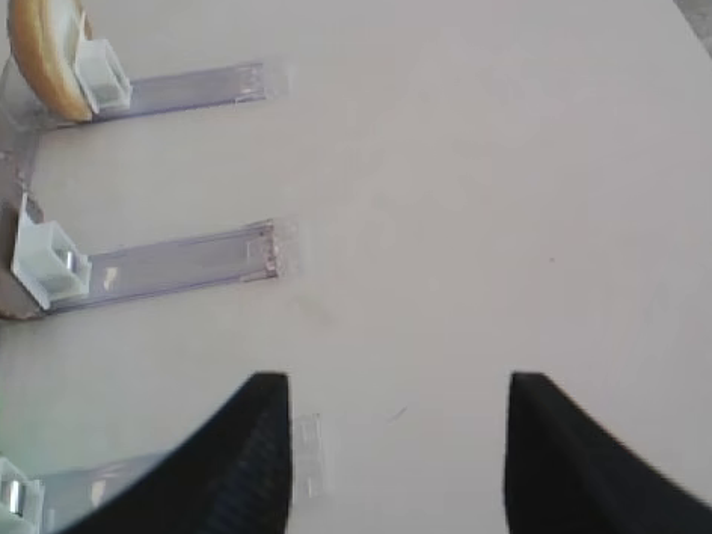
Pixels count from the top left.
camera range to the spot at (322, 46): 52.0 centimeters.
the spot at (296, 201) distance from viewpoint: 43.3 centimeters.
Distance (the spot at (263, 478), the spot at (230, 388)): 26.9 centimeters.
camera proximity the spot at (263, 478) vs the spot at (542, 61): The spot at (263, 478).
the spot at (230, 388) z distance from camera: 36.3 centimeters.
